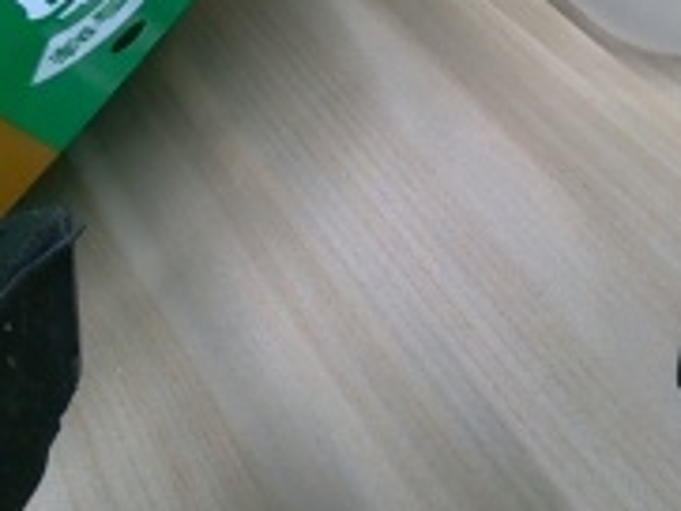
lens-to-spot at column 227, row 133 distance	6.5 inches.
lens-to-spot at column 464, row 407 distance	5.5 inches.
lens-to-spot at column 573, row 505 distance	5.2 inches.
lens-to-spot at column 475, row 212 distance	6.2 inches.
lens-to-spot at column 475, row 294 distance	5.9 inches.
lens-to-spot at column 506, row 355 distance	5.7 inches.
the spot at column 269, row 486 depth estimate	5.2 inches.
